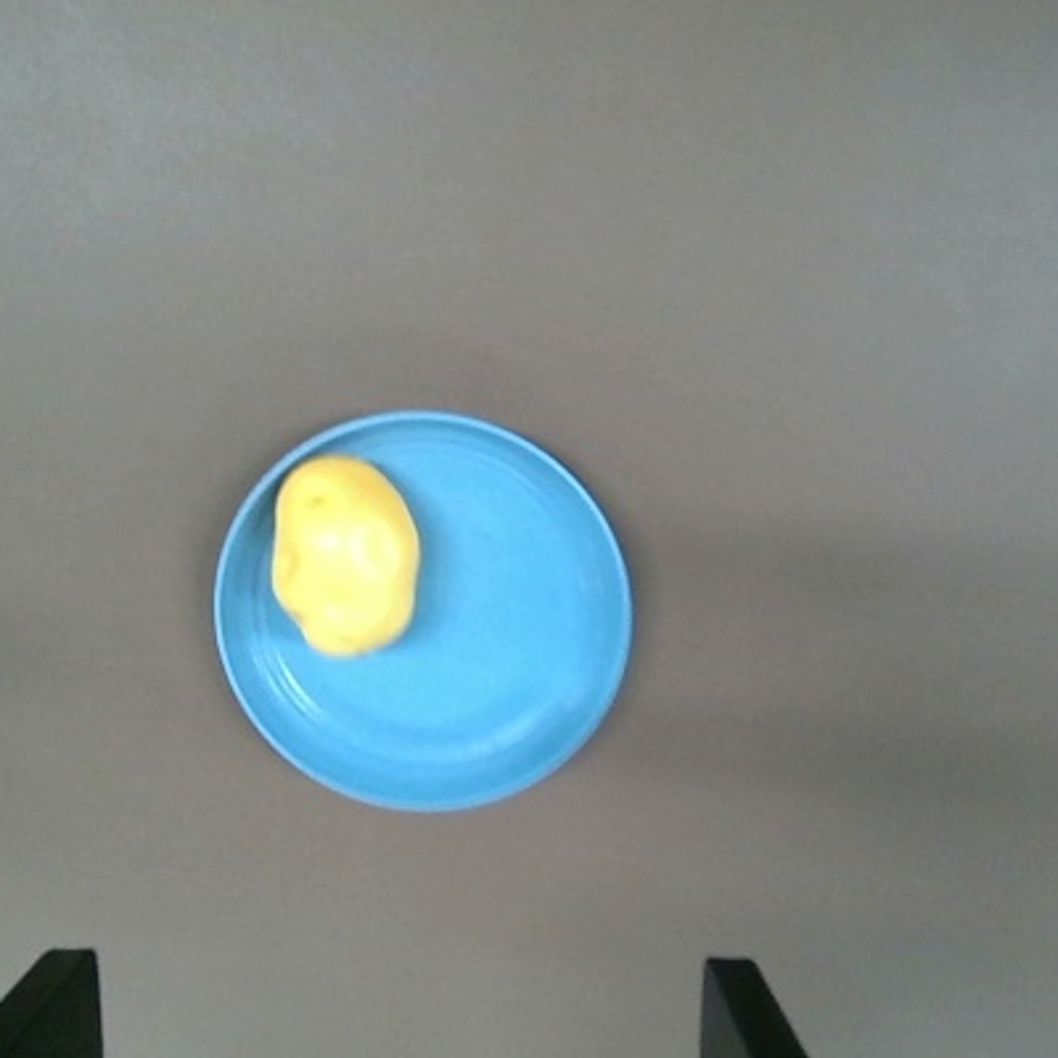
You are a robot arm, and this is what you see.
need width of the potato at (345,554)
6.5 centimetres
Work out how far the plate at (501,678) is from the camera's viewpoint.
51.8 centimetres
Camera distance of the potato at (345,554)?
45.3 centimetres
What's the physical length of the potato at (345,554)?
9.2 centimetres
